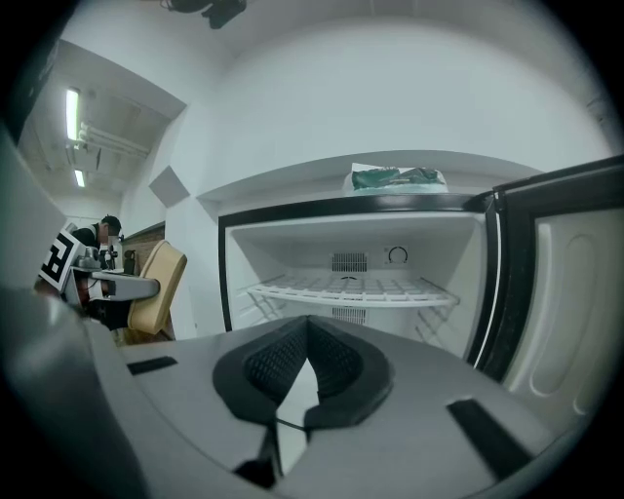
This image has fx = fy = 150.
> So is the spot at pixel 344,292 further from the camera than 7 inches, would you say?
Yes.
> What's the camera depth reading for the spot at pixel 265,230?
9.2 inches.
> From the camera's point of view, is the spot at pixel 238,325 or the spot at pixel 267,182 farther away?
The spot at pixel 267,182.
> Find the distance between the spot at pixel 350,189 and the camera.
9.0 inches.
